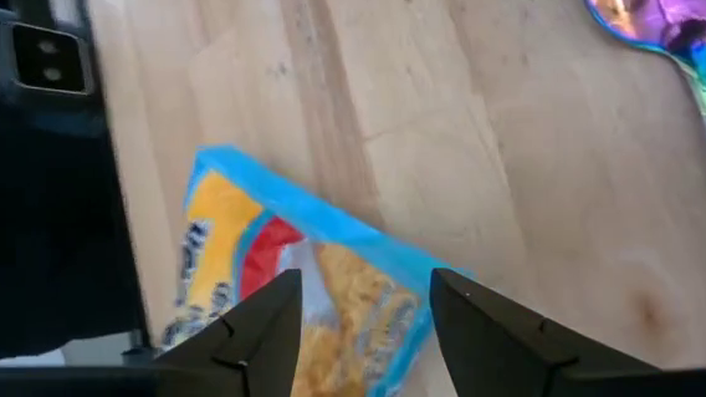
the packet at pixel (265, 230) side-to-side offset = 3.3cm to the left
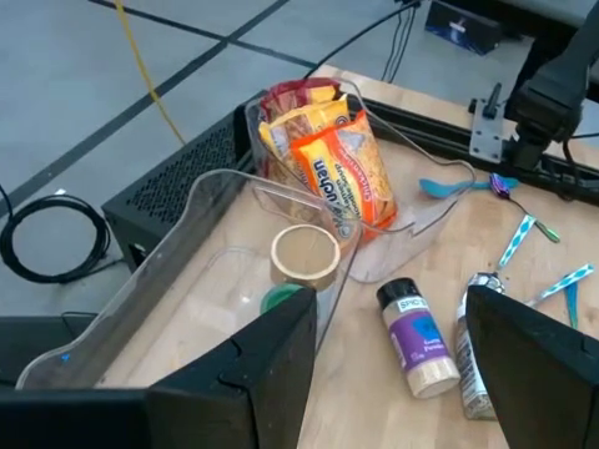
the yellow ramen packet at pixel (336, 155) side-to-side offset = 2.9cm to the left
